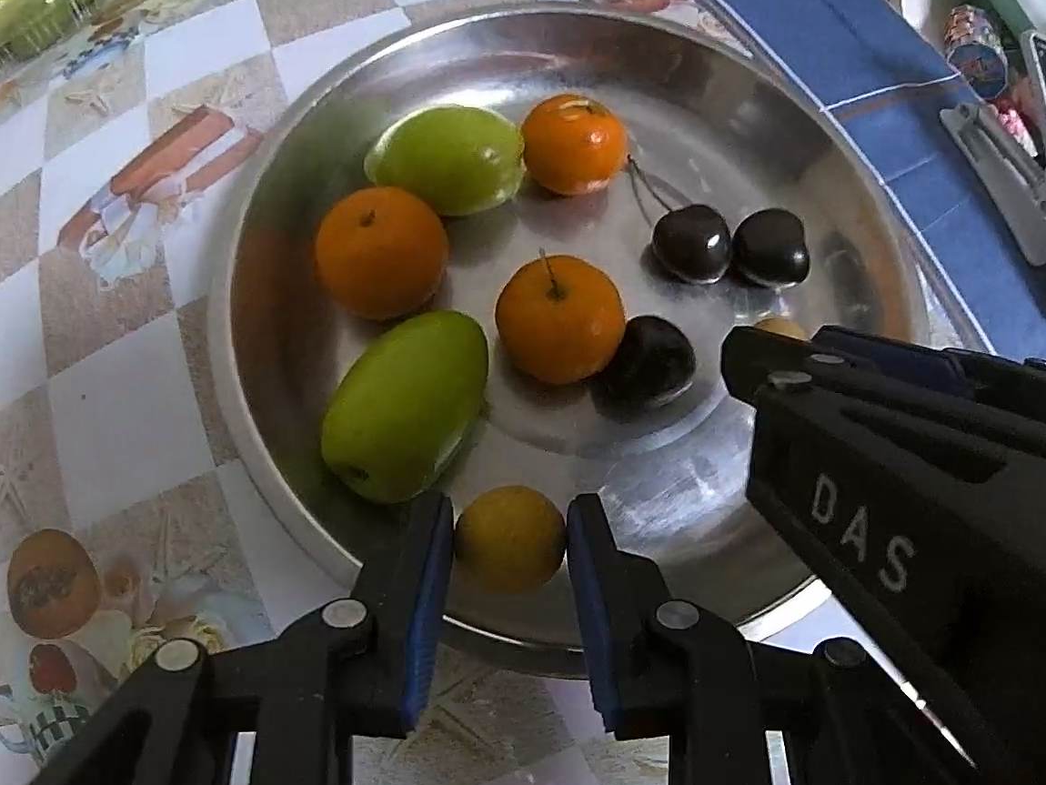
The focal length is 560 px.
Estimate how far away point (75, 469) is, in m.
0.155
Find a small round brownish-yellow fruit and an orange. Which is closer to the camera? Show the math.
Small round brownish-yellow fruit: pixel (510, 531), depth ≈ 11.3 cm
Orange: pixel (379, 244), depth ≈ 15.2 cm
Compare the depths: 11.3 < 15.2
Answer: small round brownish-yellow fruit
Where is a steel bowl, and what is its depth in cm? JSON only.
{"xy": [718, 133], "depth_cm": 20.6}
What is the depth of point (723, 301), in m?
0.187
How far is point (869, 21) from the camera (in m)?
0.267
